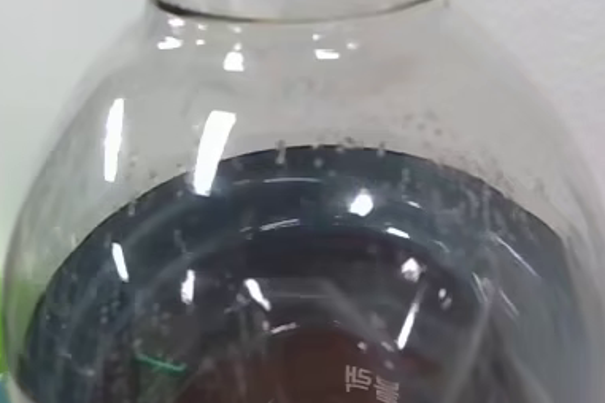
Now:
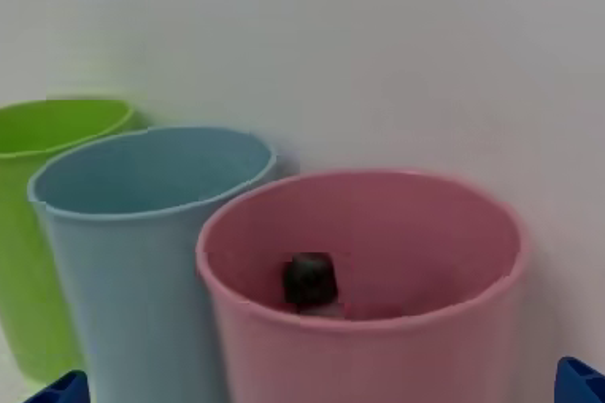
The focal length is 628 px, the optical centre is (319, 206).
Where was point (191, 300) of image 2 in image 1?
out of view
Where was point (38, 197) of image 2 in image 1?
out of view
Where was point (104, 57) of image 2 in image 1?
out of view
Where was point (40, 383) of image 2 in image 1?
out of view
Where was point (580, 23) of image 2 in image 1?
out of view
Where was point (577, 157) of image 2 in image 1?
out of view
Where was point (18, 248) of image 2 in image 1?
out of view
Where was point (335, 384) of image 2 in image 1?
out of view
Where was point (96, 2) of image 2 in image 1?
out of view
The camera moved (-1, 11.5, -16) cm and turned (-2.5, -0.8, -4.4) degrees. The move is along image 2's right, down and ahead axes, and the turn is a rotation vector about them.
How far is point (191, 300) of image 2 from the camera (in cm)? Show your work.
Match in image 1: out of view, so can't triangulate
Estimated depth ≈ 38.7 cm
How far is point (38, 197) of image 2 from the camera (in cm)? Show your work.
Match in image 1: out of view, so can't triangulate
Estimated depth ≈ 40.0 cm
